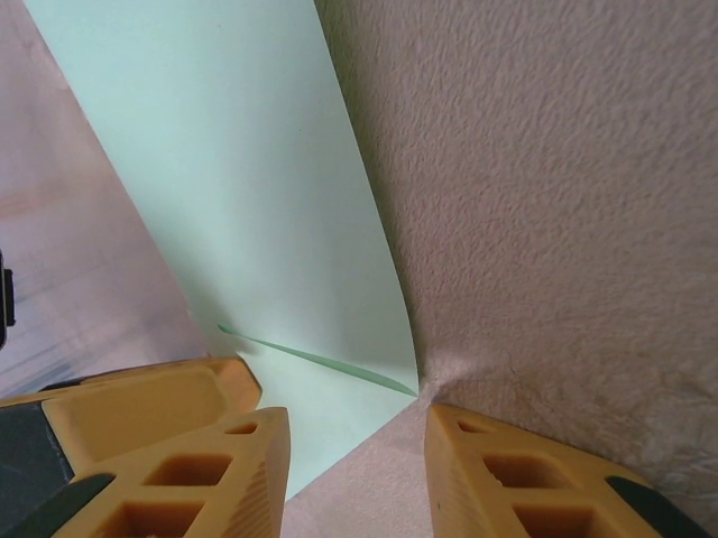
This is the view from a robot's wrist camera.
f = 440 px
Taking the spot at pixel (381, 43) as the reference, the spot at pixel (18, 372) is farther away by 47.2 cm.
